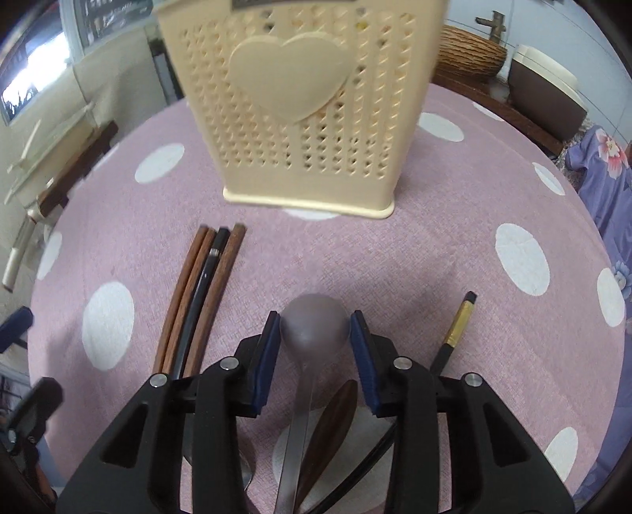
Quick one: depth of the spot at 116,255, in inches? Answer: 6.3 inches.
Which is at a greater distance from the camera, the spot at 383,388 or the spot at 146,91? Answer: The spot at 146,91.
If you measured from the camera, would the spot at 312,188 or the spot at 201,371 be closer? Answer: The spot at 201,371.
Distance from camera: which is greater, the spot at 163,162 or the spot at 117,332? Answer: The spot at 163,162.
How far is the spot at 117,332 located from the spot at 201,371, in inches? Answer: 3.1 inches.
